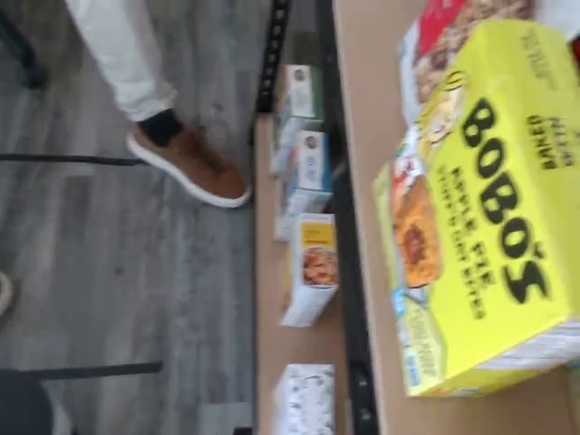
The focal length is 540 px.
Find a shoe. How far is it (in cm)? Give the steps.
Location: (212, 178)
Edges: (177, 181), (205, 142)
Apparent size = √((205 − 177)² + (181 − 142)²) = 48 px
Real size ≈ 10.6 cm
Depth = focal length × real size / apparent size = 540 × 10.6 / 48 = 119.2 cm
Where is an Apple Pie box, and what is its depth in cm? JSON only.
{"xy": [478, 207], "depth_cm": 26.2}
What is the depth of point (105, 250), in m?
1.12
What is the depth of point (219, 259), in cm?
114.3
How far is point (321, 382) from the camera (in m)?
0.79
